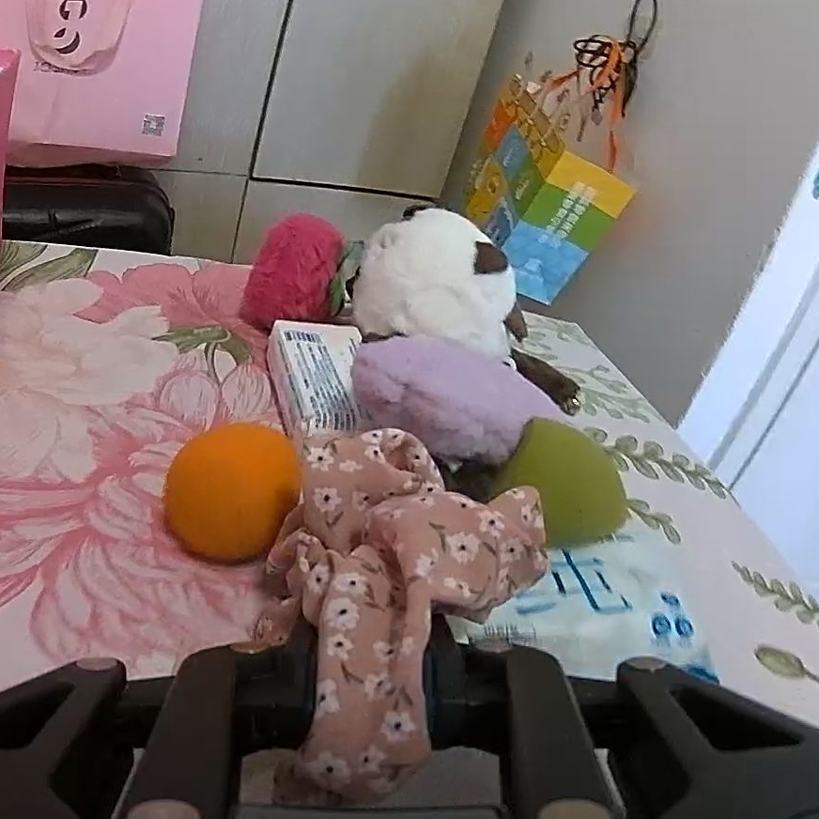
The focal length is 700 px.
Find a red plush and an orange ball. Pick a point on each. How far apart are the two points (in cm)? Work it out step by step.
Red plush: at (296, 268), depth ≈ 31.3 cm
Orange ball: at (232, 493), depth ≈ 20.5 cm
Difference across the image ≈ 9.6 cm
Depth difference = 31.3 − 20.5 = 10.8 cm
Distance = √(difference across the image² + depth difference²) = √(9.6² + 10.8²) = 14.4 cm
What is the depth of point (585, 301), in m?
0.831
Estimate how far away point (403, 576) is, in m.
0.125
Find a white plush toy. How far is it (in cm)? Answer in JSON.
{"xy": [441, 286], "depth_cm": 29.4}
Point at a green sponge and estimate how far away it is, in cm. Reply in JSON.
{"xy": [573, 488], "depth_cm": 22.5}
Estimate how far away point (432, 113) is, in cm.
105.1
